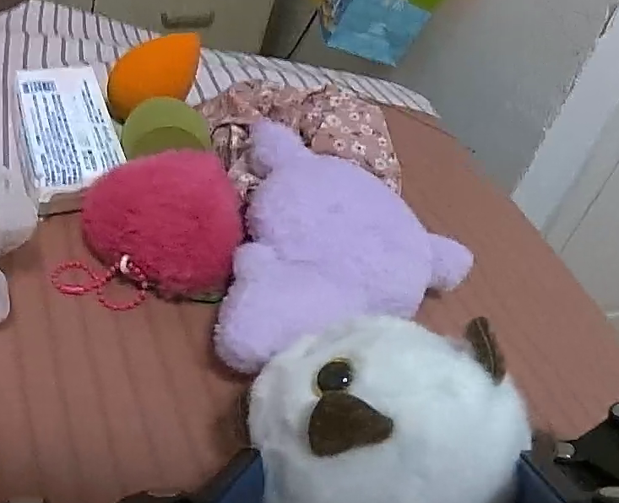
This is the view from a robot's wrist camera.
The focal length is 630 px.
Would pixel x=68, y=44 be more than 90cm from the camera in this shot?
no
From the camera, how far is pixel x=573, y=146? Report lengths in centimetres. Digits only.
67.3
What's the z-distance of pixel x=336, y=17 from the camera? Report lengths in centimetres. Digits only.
74.0
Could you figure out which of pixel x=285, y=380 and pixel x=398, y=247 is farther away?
pixel x=398, y=247
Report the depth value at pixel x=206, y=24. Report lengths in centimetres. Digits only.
108.7
